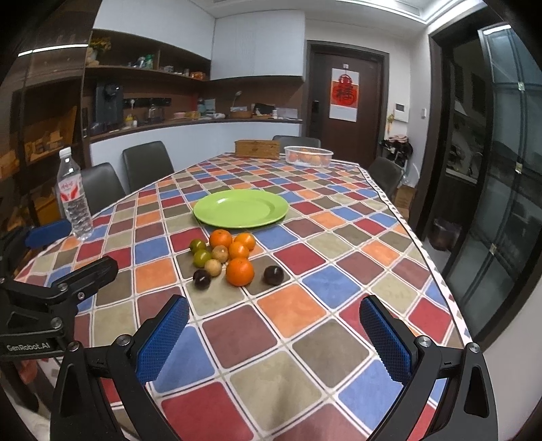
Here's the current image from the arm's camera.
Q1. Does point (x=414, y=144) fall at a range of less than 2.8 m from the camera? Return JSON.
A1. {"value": true}

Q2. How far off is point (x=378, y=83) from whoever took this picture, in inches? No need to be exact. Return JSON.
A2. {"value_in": 72}

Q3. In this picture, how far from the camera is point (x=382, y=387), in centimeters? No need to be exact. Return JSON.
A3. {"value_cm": 15}

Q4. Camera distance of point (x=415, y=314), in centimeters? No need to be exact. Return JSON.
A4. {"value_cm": 23}

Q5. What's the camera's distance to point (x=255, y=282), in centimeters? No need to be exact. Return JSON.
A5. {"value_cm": 29}

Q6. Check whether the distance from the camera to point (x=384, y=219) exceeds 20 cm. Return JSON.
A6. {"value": true}

